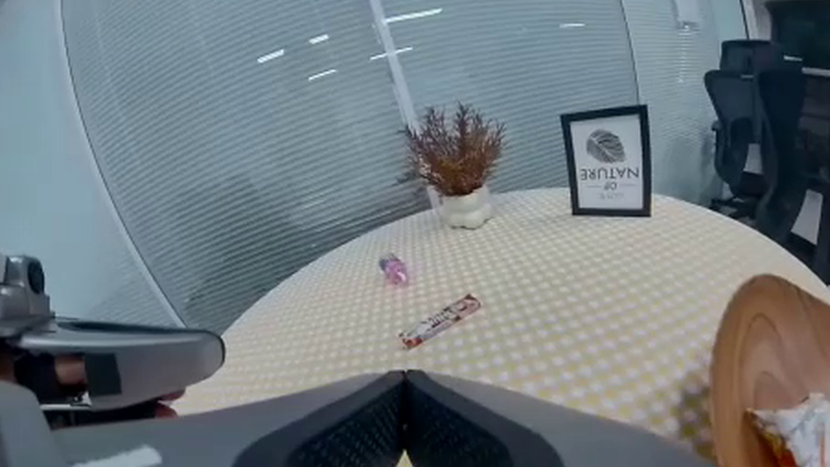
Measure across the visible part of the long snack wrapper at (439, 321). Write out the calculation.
Actual size ≈ 11.8 cm
Endpoints: (404, 343), (478, 298)
Apparent size = √((478 - 404)² + (343 - 298)²) = 87 px
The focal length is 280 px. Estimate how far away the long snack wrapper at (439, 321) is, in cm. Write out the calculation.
Distance = focal length · actual size / apparent size = 280 · 11.8 / 87 = 38.0 cm
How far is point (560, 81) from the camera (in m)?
0.903
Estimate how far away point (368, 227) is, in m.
0.940
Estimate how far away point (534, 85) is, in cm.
88.9
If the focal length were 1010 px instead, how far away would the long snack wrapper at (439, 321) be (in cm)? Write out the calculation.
Distance = focal length · actual size / apparent size = 1010 · 11.8 / 87 = 137.0 cm
